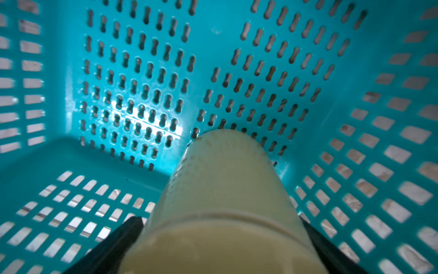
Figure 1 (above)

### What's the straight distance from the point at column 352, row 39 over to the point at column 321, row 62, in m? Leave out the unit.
0.020

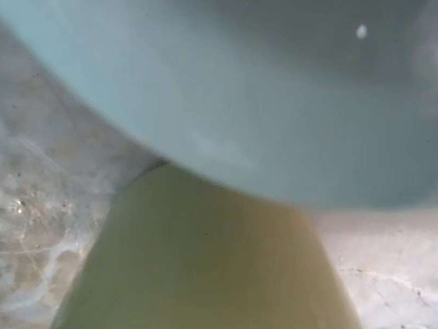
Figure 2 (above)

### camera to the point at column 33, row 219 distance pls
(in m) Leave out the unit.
0.122

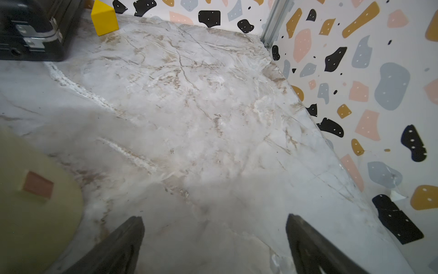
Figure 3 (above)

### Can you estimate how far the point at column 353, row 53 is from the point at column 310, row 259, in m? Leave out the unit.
0.320

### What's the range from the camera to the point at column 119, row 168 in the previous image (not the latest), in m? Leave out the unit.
0.119

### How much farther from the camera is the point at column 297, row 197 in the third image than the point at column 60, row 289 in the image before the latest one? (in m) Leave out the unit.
0.039

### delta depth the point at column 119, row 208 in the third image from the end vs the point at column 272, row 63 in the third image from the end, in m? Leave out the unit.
0.021

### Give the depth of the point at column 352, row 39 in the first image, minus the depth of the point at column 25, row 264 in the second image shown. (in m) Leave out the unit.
-0.030

